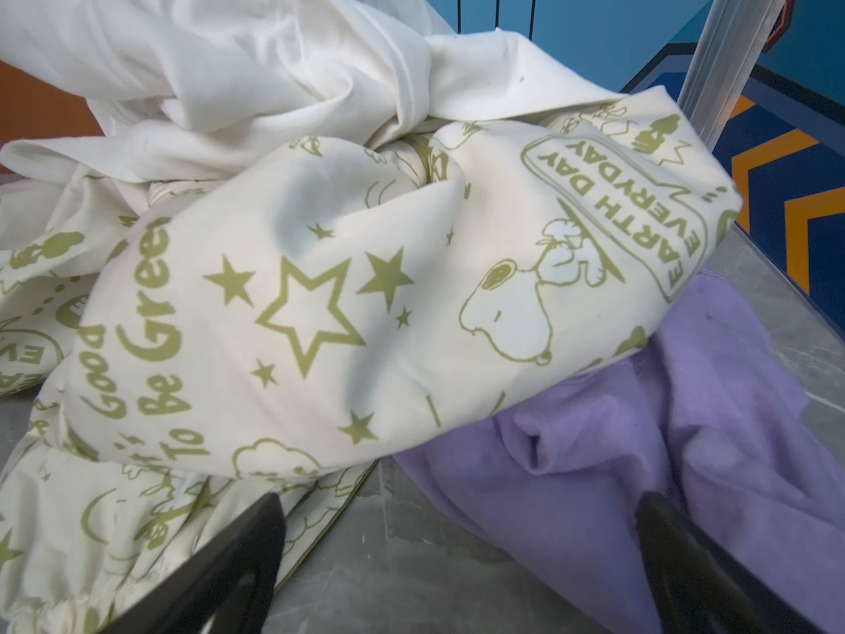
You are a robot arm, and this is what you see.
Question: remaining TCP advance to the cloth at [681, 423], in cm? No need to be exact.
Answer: Roughly 4 cm

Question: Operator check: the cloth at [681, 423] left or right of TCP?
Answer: Right

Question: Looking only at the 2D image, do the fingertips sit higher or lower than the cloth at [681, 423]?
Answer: Lower

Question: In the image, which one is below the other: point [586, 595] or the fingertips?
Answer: Point [586, 595]

